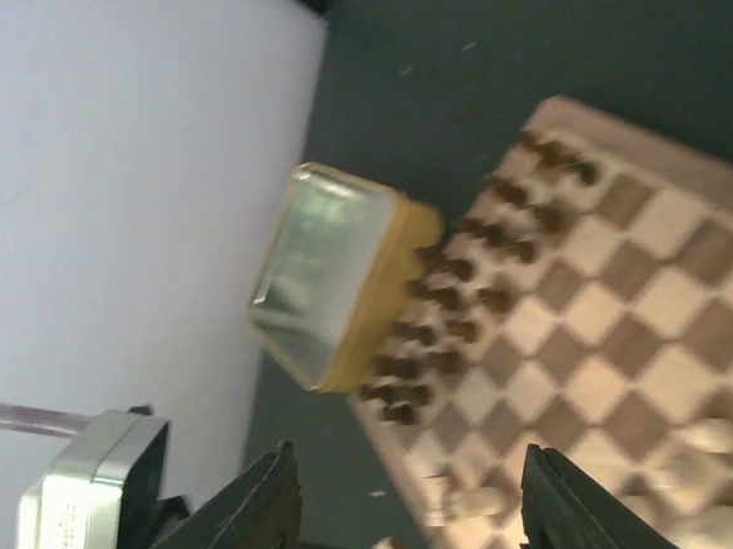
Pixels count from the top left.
Prompt: Does the pawn at 465,329 lie on the left-hand or right-hand side of the gripper?
Response: right

Prompt: Does the square checkered wooden chessboard at 650,316 lie on the left-hand or right-hand side of the gripper?
Response: right

Prompt: From the camera, how far is the pawn at 465,329 (centimetres)? Leave out the unit.
Response: 33.5

